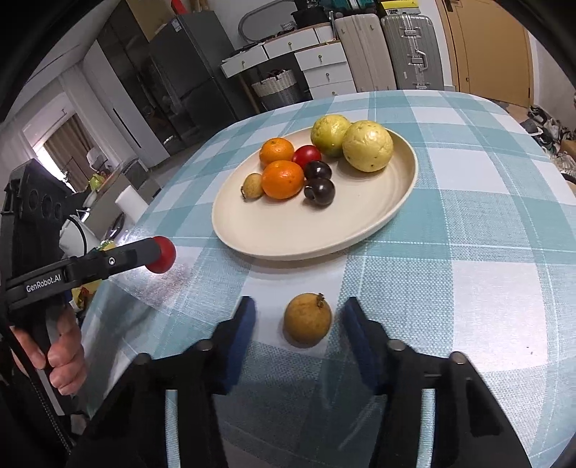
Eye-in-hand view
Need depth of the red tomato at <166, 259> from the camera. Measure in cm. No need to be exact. approximately 15 centimeters
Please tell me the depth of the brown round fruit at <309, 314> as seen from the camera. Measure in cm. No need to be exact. approximately 11 centimeters
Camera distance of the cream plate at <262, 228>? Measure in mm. approximately 189 millimeters
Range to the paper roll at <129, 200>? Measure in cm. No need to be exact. approximately 49 centimeters
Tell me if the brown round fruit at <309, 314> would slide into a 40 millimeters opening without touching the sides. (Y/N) Y
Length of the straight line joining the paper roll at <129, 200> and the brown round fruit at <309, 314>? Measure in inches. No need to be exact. approximately 26 inches
